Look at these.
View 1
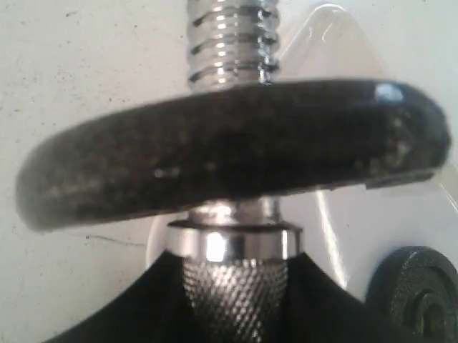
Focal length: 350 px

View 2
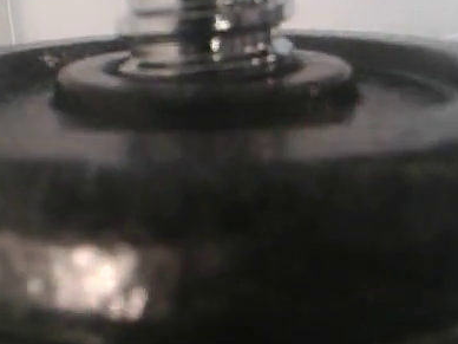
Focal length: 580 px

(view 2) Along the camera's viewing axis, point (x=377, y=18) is 0.240 m out.
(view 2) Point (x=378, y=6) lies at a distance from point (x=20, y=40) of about 0.150 m.
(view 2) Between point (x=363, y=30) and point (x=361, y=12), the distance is 0.008 m.
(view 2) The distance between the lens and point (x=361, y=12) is 0.241 m.
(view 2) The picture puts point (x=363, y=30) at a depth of 0.239 m.
